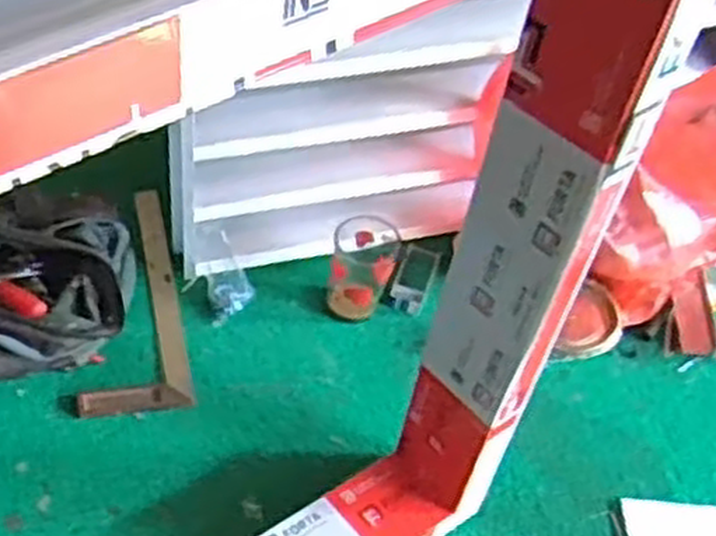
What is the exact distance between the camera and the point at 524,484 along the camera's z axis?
918 mm

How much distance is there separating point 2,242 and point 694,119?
25.88 inches

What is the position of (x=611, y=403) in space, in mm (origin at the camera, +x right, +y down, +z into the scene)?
(238, 137, 995)

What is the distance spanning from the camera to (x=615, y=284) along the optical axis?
109.3 centimetres

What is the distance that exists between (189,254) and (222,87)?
0.672 meters

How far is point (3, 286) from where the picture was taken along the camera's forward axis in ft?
2.924

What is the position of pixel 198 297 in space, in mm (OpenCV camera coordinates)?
(-166, 31, 989)

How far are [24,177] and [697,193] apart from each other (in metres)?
0.922

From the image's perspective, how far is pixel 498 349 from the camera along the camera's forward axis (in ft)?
2.310

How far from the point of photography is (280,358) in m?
0.965

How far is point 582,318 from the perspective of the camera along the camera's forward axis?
3.498ft

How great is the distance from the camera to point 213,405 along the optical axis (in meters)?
0.921

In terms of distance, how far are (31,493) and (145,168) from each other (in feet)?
1.180

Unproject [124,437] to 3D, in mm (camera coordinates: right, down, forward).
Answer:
(-221, 159, 880)

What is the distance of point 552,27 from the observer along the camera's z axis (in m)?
0.557

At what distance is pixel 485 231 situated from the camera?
2.182ft

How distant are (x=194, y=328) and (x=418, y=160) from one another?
0.293 m

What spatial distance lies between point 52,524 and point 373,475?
0.285 m
